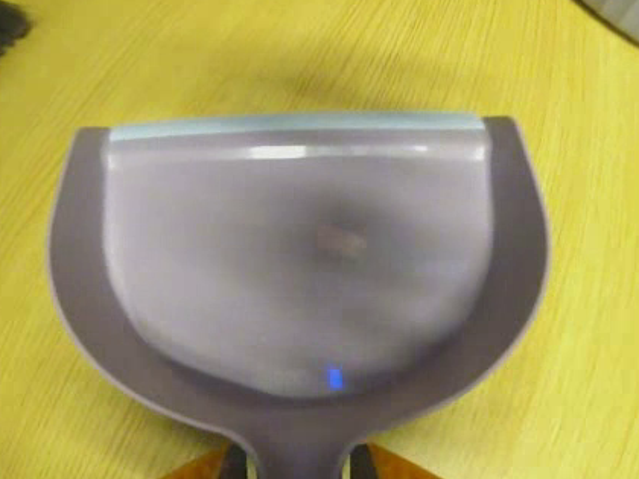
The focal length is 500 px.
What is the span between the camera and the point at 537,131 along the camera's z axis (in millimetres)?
235

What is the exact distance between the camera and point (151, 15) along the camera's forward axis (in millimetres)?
263

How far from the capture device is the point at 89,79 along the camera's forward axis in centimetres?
24.6

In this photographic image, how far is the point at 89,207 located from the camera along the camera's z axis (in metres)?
0.175

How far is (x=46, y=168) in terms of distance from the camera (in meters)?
0.227

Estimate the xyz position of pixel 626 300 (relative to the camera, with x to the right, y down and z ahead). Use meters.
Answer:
(0.151, 0.033, 0.204)

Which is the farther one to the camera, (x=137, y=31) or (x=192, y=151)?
(x=137, y=31)

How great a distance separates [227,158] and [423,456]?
16.0 cm

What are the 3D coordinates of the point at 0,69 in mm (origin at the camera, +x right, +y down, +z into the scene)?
(-208, -129, 252)

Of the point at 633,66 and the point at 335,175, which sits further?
the point at 633,66

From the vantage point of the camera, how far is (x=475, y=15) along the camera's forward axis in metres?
0.264

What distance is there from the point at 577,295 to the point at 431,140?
0.356 ft

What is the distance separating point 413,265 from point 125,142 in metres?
0.127

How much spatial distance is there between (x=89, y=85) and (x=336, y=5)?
0.157 metres

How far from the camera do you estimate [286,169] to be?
186mm

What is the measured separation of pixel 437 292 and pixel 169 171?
117mm

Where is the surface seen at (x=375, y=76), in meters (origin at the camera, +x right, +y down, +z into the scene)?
(0.030, -0.098, 0.245)

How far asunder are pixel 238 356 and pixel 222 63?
177 millimetres

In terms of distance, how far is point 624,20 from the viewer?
25.0 centimetres

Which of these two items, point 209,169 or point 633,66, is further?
point 633,66

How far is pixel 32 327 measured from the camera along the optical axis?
0.650 ft
